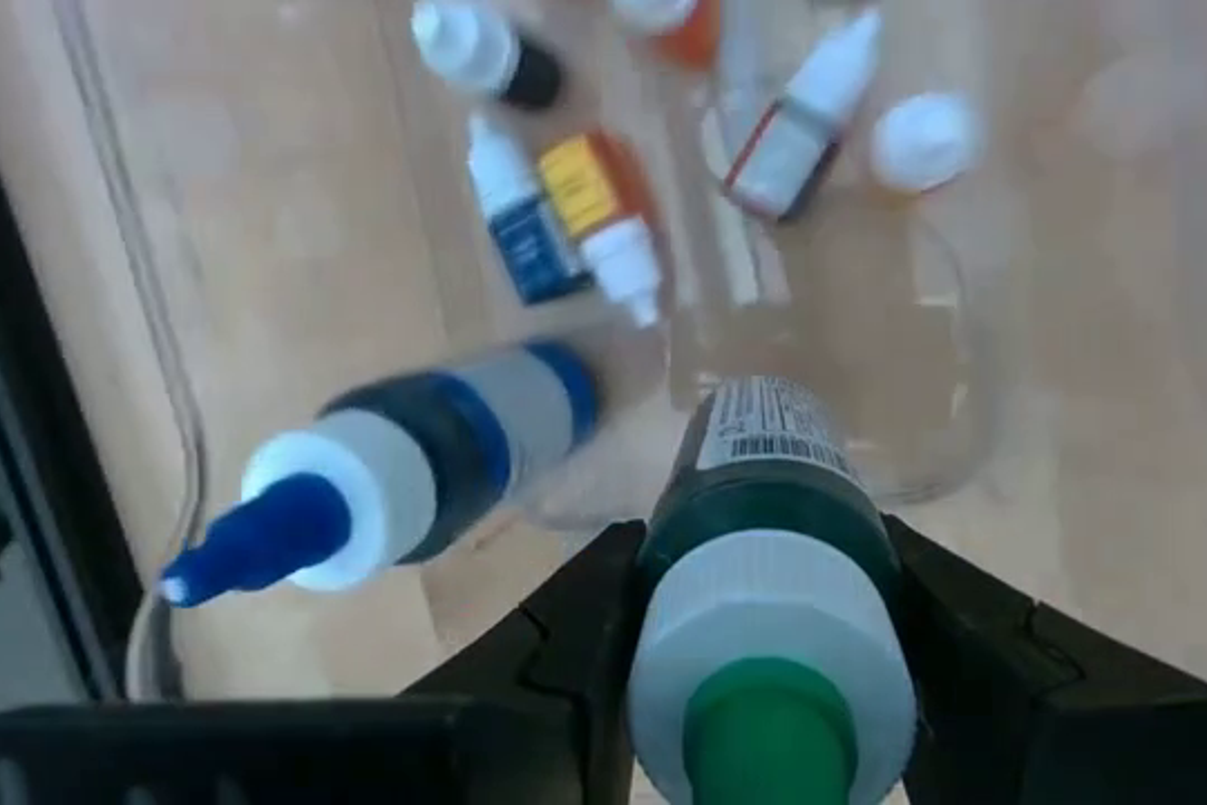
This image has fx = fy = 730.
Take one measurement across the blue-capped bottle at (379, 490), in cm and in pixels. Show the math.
Real size ~ 3.3 cm
Opposite edges: (344, 393), (405, 561)
Size in the image = sqrt((405 - 344)**2 + (561 - 393)**2) = 179 px
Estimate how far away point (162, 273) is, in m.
0.224
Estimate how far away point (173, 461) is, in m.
0.237
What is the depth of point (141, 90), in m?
0.213
